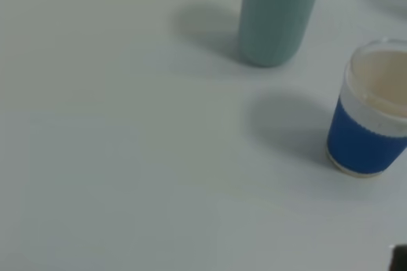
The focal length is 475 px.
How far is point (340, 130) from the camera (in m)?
0.367
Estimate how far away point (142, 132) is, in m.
0.408
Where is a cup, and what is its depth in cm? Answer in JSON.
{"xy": [369, 110], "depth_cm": 32.6}
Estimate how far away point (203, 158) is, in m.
0.391
